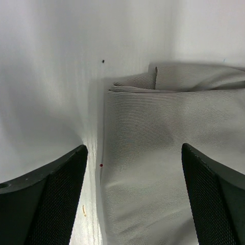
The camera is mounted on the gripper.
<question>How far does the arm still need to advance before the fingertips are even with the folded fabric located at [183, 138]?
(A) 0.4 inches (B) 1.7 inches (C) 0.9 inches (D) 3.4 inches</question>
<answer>C</answer>
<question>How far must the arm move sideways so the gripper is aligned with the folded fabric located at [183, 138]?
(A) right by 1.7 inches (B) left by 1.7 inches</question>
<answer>A</answer>
